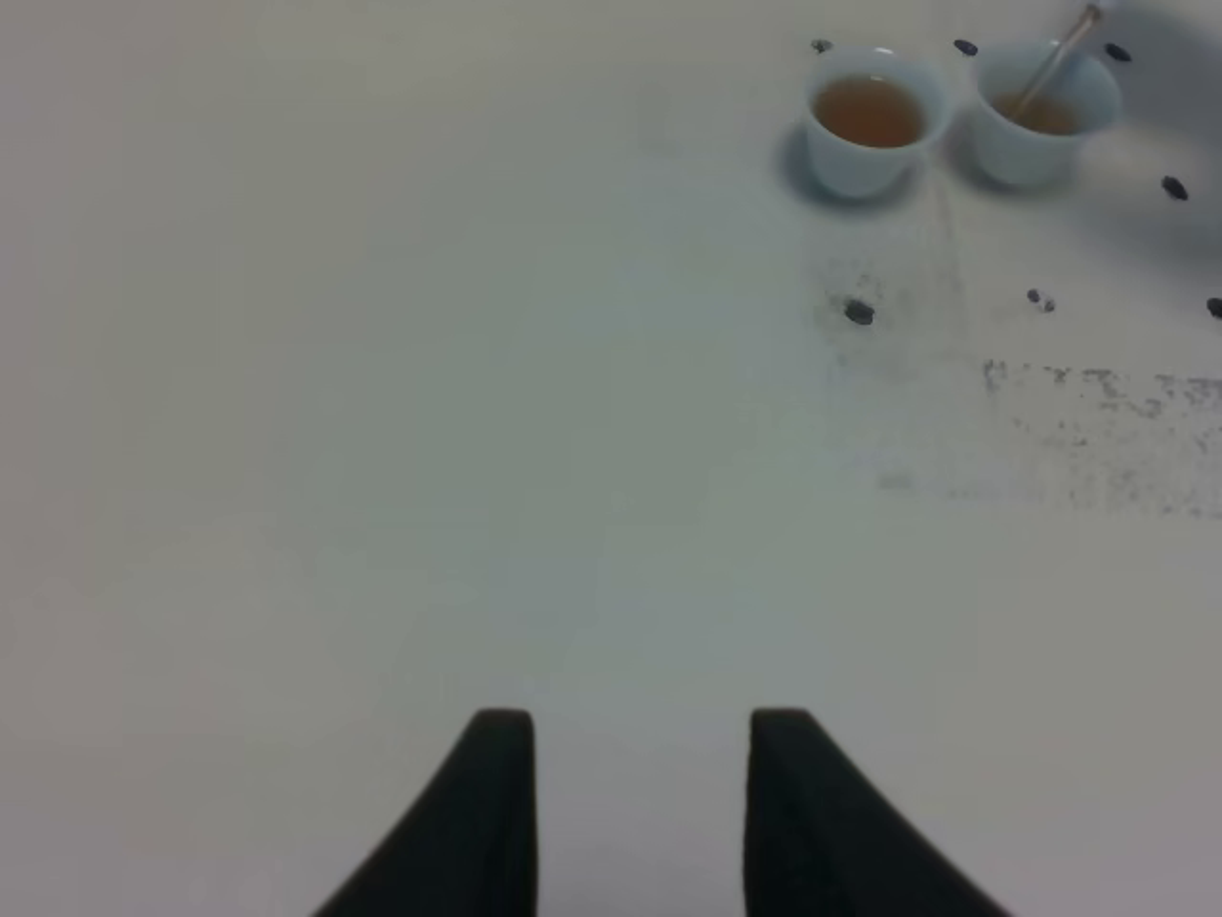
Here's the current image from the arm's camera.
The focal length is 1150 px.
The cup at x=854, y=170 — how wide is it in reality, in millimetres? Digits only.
53
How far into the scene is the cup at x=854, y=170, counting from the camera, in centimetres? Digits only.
44.5
